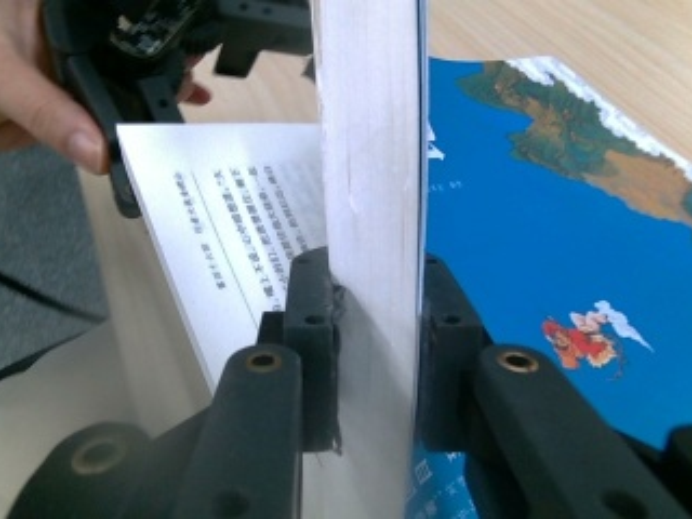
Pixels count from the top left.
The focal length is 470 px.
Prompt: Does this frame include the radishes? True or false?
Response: False.

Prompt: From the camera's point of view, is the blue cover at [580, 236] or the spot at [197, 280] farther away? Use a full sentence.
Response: Between the spot at [197, 280] and the blue cover at [580, 236], the object deeper in the scene is the blue cover at [580, 236].

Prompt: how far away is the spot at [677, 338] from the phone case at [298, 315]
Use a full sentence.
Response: The camera can't see the phone case from here.

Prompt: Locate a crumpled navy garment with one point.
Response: I can't spot any crumpled navy garment.

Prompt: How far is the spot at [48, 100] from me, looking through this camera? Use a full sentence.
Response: The camera depth at the spot at [48, 100] is 15.4 centimetres.

